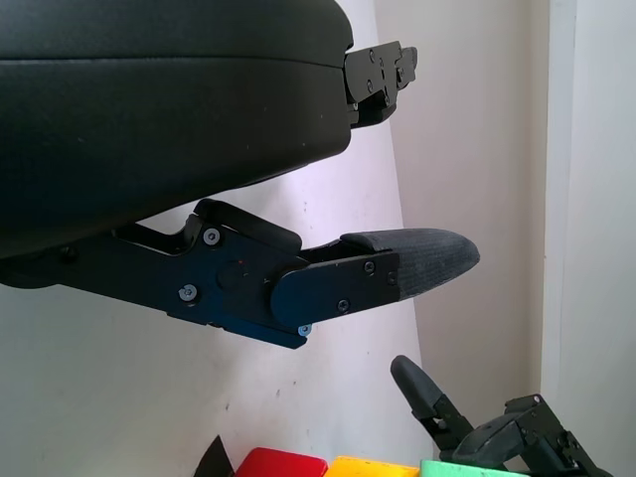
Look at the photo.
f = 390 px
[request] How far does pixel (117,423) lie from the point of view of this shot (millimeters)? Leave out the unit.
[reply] 134
